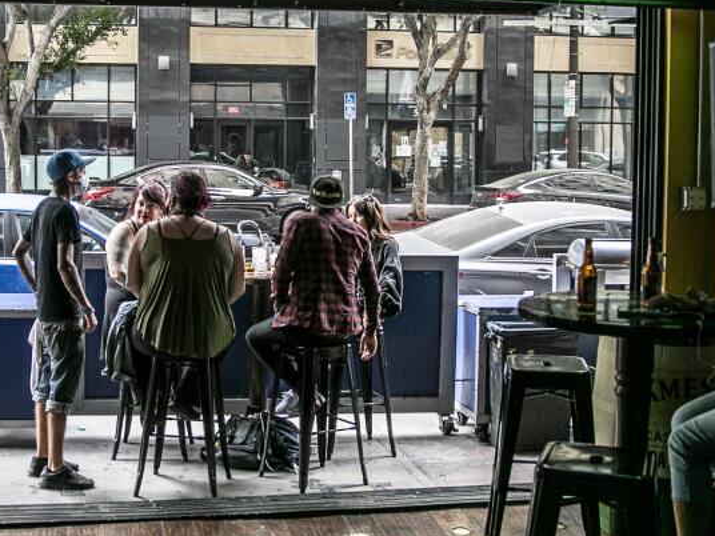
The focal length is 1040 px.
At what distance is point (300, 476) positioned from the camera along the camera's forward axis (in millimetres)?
5223

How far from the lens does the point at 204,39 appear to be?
72.7ft

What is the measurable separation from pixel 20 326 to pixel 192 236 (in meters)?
1.52

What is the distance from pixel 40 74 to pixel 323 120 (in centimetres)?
724

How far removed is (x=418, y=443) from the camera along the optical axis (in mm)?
6454

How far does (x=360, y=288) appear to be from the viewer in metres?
5.67

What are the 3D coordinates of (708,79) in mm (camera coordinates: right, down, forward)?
(1710, -929, 5218)

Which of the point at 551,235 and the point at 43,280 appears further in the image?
the point at 551,235

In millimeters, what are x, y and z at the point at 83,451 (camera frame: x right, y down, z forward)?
(-1583, 1056, 6009)

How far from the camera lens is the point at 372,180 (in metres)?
23.4

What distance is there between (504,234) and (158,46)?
581 inches

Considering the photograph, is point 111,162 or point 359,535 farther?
point 111,162

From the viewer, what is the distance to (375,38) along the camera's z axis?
75.2 ft

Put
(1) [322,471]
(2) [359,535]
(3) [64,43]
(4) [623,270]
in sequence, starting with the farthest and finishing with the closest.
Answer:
(3) [64,43]
(4) [623,270]
(1) [322,471]
(2) [359,535]

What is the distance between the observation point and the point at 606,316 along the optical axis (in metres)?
3.65

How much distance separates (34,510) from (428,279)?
2.95m

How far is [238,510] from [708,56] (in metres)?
3.04

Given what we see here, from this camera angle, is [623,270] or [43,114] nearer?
[623,270]

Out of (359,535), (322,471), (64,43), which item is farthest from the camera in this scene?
(64,43)

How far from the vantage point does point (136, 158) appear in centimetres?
2202

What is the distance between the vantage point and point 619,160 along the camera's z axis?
84.1 feet

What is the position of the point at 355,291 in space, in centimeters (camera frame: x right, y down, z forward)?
(-2, 12, 549)

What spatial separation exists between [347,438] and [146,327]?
1804mm
